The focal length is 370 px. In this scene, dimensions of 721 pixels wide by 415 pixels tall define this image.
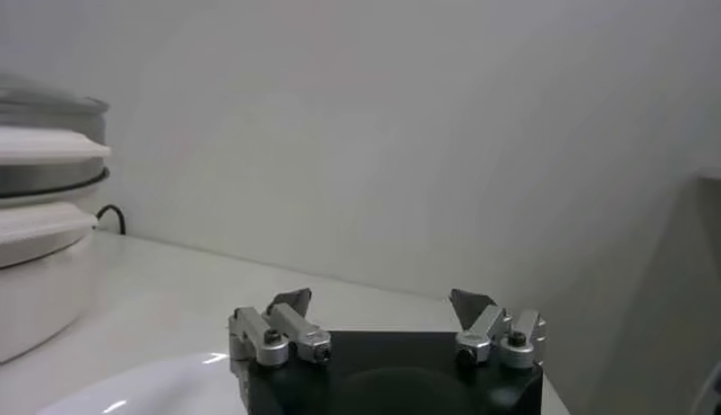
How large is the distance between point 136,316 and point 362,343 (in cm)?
35.8

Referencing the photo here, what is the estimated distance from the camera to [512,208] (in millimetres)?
553

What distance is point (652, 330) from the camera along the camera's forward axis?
0.571m

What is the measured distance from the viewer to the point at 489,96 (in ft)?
1.725

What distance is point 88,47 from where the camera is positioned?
0.568m

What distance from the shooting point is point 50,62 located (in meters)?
0.577

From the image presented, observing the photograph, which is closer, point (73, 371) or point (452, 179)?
point (73, 371)

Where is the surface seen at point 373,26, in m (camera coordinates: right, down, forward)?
(0.012, -0.260, 0.525)

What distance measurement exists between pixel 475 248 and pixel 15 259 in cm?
53.0

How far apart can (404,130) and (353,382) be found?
0.456m

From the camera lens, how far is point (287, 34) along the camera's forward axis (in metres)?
0.539

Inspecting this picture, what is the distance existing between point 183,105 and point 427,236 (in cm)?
43.1

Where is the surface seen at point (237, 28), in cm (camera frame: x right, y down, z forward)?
(-18.9, -26.7, 54.4)

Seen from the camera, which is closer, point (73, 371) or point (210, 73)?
point (73, 371)

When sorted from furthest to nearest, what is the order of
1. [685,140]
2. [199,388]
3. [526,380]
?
[685,140], [199,388], [526,380]

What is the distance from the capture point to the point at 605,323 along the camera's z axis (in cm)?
57.7

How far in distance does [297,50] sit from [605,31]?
0.428 metres

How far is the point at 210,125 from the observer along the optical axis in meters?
0.572

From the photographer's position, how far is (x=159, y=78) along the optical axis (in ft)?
1.859

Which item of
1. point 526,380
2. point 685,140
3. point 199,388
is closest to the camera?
point 526,380

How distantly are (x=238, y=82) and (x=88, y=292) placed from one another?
0.343 m

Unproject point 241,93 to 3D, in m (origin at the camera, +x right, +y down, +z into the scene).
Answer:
(-0.187, -0.176, 0.559)

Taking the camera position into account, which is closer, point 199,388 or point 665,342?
point 199,388
